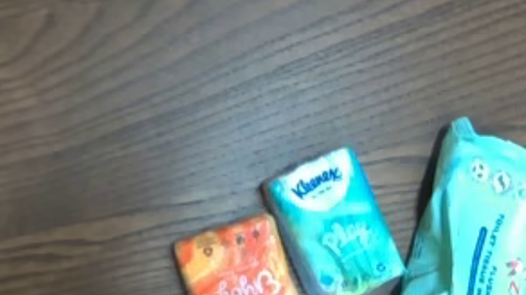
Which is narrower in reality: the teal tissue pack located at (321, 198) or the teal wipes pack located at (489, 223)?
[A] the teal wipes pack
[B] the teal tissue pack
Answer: B
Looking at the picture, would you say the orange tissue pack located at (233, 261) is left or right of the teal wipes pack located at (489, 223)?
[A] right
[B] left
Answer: B
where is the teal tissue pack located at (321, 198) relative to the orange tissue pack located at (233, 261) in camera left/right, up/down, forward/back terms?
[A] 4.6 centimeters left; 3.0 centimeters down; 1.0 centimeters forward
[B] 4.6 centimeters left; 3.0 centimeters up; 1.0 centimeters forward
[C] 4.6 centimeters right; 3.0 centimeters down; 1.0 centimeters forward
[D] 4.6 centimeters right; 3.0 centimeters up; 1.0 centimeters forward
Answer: D
